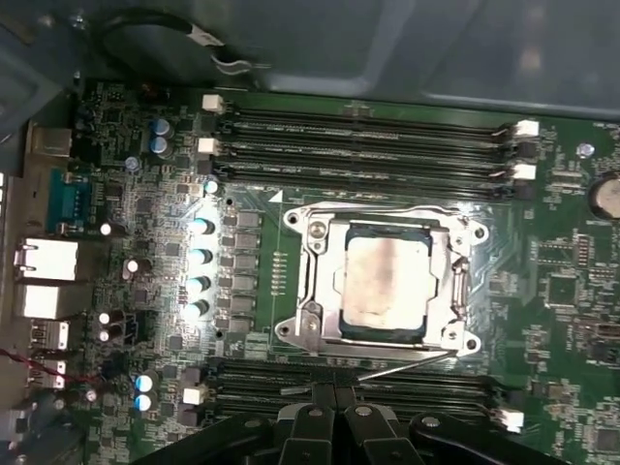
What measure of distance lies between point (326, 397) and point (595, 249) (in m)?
0.164

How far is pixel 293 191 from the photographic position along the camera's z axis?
0.194 metres

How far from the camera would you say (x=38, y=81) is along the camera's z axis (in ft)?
0.440

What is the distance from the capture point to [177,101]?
194mm

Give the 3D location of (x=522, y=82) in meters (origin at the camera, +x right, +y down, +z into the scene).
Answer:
(0.095, -0.069, 0.168)

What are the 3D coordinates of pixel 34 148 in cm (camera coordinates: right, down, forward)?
(-12.1, -3.9, 16.7)

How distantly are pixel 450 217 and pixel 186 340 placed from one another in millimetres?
146

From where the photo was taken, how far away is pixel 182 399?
7.46 inches

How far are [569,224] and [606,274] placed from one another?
0.033 meters

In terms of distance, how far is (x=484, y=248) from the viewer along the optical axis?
0.195m

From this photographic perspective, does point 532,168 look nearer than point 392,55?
No

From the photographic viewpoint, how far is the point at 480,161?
19.2cm

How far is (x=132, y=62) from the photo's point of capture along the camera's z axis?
16.9 cm

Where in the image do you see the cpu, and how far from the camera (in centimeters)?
(387, 281), 18.6 centimeters

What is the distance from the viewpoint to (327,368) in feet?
0.624

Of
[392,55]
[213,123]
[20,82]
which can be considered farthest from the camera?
[213,123]

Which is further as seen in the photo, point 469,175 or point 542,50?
point 469,175

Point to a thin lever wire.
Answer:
(408, 366)
